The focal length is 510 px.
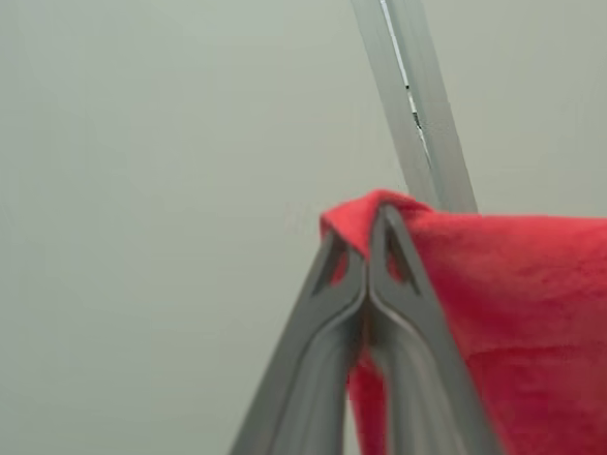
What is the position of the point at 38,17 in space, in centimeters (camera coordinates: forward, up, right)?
(49.7, 20.6, -25.6)

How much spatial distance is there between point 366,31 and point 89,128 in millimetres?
302

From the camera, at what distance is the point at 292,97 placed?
1.736 feet

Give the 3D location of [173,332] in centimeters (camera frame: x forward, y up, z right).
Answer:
(55.2, -10.8, -13.3)

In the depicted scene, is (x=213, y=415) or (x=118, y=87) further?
(x=213, y=415)

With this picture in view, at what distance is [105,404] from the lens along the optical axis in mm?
556

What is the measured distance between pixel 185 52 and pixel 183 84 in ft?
0.11

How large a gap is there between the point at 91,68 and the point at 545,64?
0.49 m

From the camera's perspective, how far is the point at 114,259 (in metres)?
0.54

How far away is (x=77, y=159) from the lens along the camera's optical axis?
0.52 meters

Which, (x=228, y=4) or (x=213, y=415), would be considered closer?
(x=228, y=4)

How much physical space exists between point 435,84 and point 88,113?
0.36 metres

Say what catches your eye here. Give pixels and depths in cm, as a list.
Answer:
- metal rail [400, 46]: 53.4 cm

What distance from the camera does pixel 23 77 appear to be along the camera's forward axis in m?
0.50

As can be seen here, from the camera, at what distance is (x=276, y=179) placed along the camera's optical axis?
0.54 metres

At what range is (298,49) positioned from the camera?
1.716 ft

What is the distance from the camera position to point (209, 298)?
1.804ft
